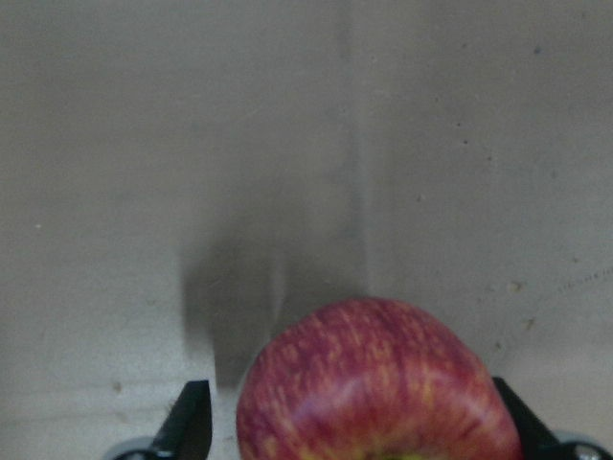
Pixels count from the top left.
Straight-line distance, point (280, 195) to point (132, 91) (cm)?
5.8 cm
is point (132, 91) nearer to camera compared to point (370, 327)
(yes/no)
No
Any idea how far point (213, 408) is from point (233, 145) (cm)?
8.9 cm
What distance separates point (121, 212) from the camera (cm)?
14.6 cm
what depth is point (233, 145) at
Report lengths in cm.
14.4 cm
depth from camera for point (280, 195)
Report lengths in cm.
14.6 cm
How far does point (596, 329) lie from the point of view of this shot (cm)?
15.1 cm
